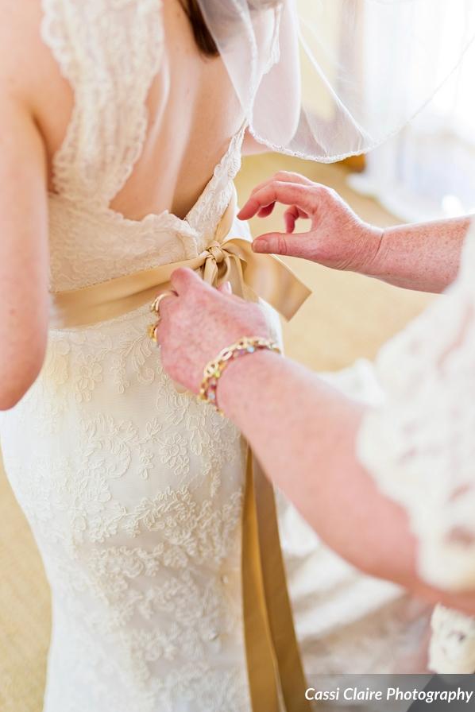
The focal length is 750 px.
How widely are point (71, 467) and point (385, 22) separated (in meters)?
0.77

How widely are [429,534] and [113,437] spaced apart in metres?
0.57

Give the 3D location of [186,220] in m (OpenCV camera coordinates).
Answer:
(-0.07, -0.18, 0.99)

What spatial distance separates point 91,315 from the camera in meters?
0.96

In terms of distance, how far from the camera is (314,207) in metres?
1.17

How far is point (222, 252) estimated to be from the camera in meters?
1.05

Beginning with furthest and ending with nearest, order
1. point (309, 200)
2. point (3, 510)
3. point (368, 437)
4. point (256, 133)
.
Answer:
point (3, 510)
point (309, 200)
point (256, 133)
point (368, 437)

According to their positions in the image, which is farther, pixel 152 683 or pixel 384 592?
pixel 384 592

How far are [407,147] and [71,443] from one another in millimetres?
2208

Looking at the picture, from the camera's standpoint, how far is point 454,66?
1.09m

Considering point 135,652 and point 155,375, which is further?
point 135,652

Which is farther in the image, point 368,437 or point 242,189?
point 242,189

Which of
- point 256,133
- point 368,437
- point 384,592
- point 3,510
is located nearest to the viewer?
point 368,437

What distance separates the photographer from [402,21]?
1.06 metres

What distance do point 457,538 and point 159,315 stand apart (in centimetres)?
48

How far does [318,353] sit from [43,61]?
1779 millimetres

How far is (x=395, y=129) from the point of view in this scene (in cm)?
113

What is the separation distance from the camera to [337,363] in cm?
233

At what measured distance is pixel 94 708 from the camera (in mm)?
1420

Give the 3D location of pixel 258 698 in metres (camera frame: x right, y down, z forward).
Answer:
(0.04, 0.62, 1.37)

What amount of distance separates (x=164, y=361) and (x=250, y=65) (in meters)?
0.34

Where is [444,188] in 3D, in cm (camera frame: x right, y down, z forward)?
(79, -64, 286)

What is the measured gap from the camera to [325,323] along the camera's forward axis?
2.48 m
